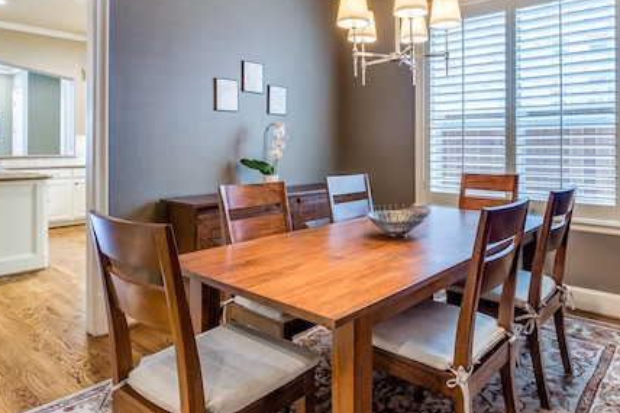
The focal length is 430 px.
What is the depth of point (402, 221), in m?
2.033
